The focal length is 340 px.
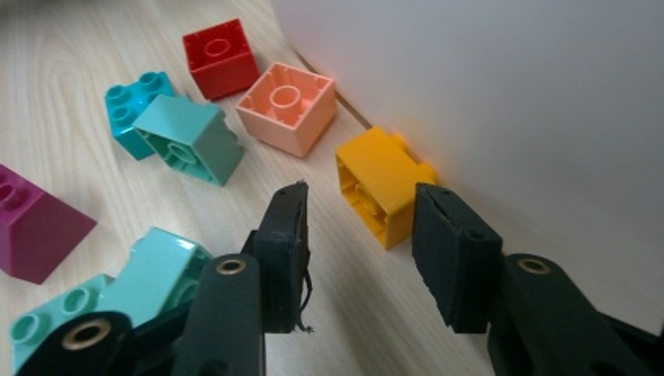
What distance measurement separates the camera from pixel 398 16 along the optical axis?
0.089 metres

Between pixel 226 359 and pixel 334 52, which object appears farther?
pixel 334 52

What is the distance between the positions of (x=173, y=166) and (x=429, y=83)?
12.2 cm

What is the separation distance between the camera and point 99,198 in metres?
0.157

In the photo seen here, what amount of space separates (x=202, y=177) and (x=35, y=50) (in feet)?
0.583

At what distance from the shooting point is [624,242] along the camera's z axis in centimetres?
7.0

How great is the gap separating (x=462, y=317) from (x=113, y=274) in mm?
133

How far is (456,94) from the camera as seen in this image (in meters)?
0.087

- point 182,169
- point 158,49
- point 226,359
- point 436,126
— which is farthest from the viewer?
point 158,49

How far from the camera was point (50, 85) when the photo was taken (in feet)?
0.671

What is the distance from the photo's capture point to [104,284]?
0.115 metres

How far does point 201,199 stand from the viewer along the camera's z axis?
0.494 feet

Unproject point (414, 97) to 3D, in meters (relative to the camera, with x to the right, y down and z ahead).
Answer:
(0.026, -0.028, 0.105)

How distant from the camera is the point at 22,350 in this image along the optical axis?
10.6cm

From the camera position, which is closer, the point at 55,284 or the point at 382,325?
the point at 382,325

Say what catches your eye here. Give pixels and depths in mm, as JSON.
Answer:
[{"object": "orange brick", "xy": [382, 182], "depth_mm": 110}, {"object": "magenta brick", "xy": [35, 227], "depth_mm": 128}, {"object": "salmon brick", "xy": [285, 107], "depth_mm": 144}, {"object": "red brick", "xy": [221, 55], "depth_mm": 169}]

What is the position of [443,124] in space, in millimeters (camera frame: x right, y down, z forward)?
(33, -19, 100)

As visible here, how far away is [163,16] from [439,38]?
220mm
